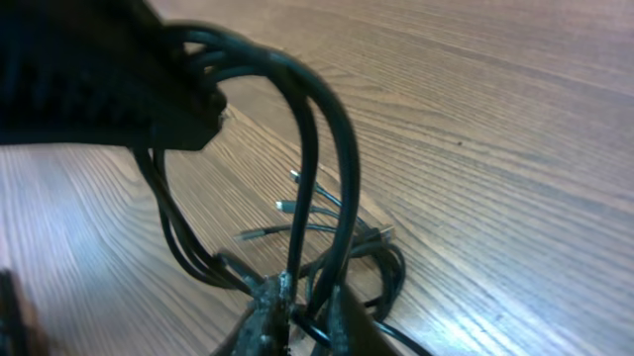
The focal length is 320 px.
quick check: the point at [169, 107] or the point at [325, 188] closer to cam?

point at [169, 107]

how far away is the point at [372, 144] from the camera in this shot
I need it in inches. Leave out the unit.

13.7

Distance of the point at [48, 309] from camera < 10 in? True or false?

false

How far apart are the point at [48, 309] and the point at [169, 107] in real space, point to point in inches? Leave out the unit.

17.6

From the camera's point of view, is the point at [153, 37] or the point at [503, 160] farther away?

point at [503, 160]

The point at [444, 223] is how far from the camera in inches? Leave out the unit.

11.1

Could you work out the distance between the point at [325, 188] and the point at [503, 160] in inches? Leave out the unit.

6.7

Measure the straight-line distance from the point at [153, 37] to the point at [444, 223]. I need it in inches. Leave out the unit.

10.6

